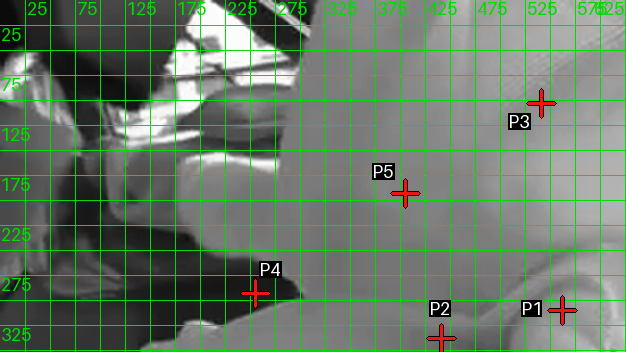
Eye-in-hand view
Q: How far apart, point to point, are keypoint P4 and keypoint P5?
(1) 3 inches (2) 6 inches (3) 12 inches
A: (3) 12 inches
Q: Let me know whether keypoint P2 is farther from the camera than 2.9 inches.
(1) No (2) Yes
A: (2) Yes
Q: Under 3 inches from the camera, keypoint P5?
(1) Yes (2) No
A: (2) No
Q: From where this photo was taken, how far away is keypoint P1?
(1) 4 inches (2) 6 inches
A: (1) 4 inches
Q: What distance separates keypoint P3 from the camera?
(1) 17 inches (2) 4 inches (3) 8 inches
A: (2) 4 inches
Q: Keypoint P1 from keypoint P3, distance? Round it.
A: 1 inch.
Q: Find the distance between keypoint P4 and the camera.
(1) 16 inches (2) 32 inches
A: (1) 16 inches
